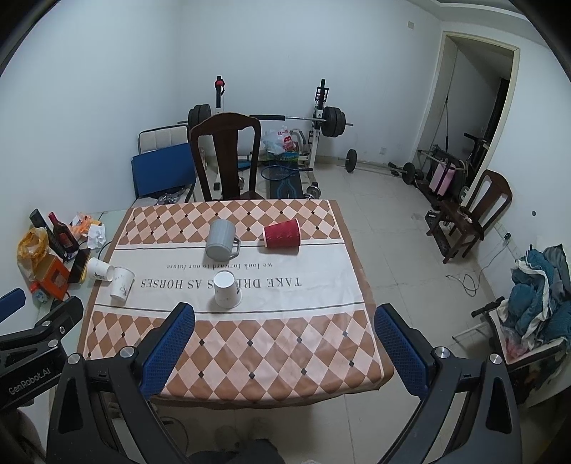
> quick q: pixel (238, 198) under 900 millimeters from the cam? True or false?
false
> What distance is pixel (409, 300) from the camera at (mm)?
1264 millimeters
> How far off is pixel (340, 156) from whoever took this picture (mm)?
2357 millimeters
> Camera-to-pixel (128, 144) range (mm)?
981 millimeters
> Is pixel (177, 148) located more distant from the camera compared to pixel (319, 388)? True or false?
true
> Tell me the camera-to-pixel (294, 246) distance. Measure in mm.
622 millimeters
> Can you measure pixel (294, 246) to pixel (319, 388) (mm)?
382 millimeters
